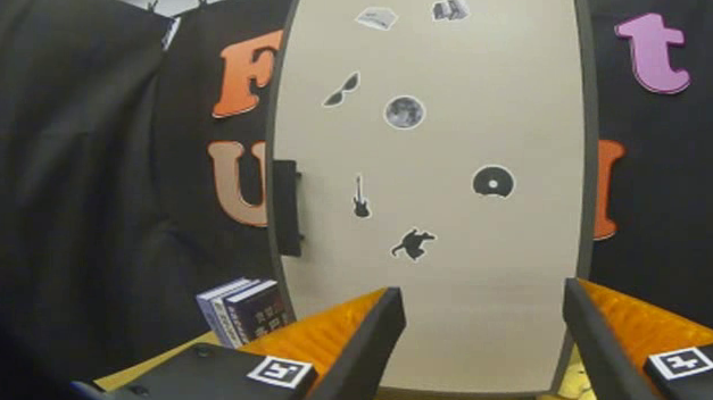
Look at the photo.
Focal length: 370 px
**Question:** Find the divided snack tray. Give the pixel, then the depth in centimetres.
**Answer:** The camera can't see the divided snack tray from here.

